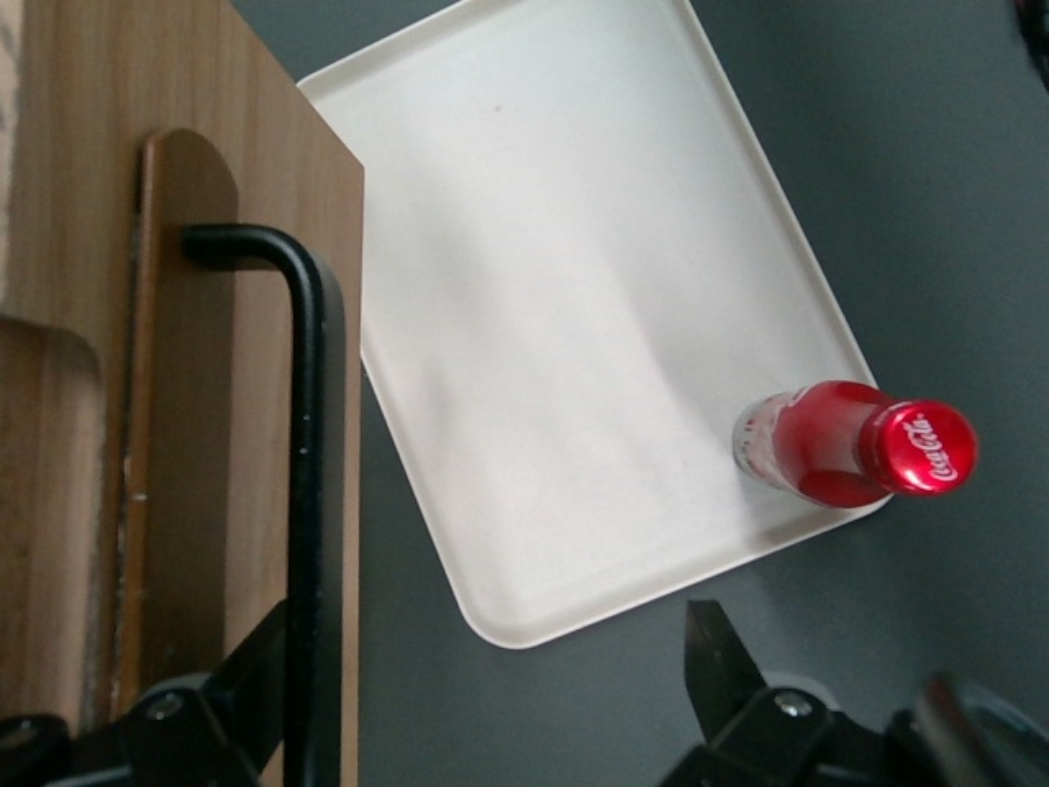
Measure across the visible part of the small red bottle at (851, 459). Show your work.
Actual span ≈ 5.0 cm
Endpoints: (840, 508), (870, 386)
Apparent span = sqrt((870 - 840)^2 + (508 - 386)^2) = 126 px
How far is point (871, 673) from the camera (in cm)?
35.6
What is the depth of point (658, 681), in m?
0.370
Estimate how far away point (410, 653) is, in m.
0.390
